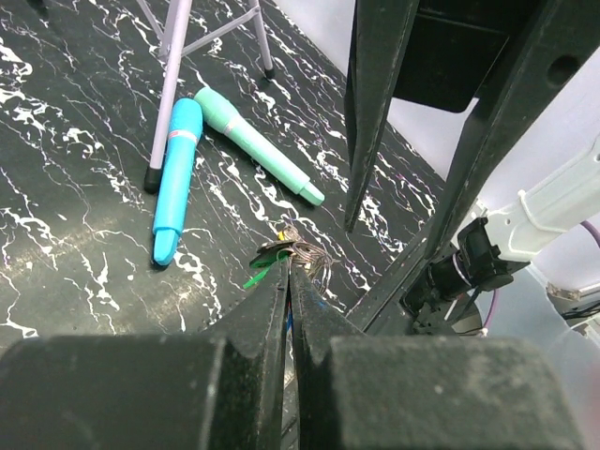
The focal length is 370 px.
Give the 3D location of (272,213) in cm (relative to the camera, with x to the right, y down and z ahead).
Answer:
(-2.9, -2.1, 51.7)

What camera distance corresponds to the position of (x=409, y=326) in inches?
21.03

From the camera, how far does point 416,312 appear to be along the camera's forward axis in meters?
0.549

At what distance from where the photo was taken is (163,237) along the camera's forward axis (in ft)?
1.301

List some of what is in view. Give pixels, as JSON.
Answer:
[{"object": "keyring", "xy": [300, 254]}]

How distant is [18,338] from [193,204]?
0.225 metres

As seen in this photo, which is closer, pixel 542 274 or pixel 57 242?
pixel 57 242

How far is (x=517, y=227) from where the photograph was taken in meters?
0.442

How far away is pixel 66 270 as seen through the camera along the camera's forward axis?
359mm

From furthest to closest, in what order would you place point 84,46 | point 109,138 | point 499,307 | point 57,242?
point 499,307, point 84,46, point 109,138, point 57,242

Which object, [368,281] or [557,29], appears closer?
[557,29]

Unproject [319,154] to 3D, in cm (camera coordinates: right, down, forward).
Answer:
(4.5, -12.6, 63.0)

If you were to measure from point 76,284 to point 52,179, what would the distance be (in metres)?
0.127

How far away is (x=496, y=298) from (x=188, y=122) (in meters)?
0.568

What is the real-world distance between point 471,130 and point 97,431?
0.523 ft

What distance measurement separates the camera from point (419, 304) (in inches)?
21.83

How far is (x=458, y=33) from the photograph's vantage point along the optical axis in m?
0.144

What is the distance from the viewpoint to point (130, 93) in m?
0.507
